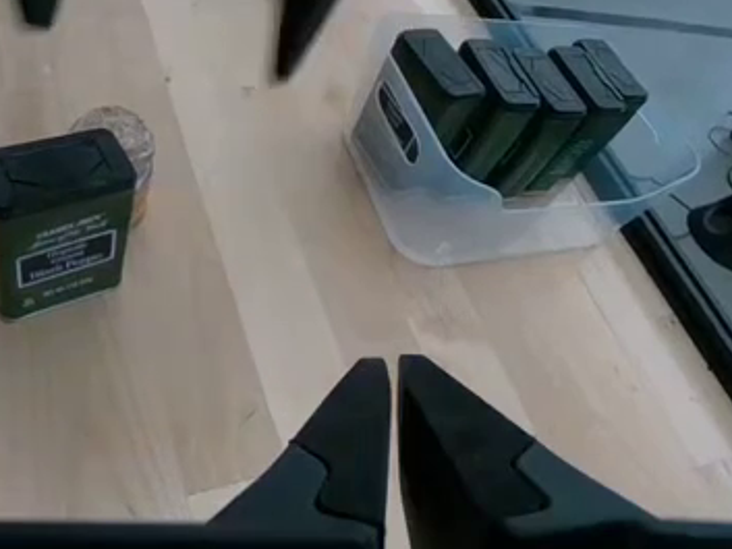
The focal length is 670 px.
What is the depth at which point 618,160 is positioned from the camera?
0.475 metres

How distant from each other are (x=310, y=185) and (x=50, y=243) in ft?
0.588

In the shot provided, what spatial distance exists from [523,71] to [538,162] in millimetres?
59

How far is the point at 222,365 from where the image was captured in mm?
323

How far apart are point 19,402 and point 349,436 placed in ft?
0.827

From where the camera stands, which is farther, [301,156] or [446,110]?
[301,156]

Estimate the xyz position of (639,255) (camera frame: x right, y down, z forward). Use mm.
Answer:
(195, -13, 494)

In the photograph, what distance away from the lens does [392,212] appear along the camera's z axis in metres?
0.401

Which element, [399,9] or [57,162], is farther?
[399,9]

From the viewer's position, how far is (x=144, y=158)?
320mm

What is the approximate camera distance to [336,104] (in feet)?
1.524

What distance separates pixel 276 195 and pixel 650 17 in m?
2.939

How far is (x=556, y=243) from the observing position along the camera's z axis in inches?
17.49

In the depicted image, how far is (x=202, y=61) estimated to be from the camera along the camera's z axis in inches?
17.26

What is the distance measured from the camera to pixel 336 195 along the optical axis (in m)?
0.416

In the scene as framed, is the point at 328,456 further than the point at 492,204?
No

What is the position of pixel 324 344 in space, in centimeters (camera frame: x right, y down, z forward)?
(-2.2, 3.7, 35.1)
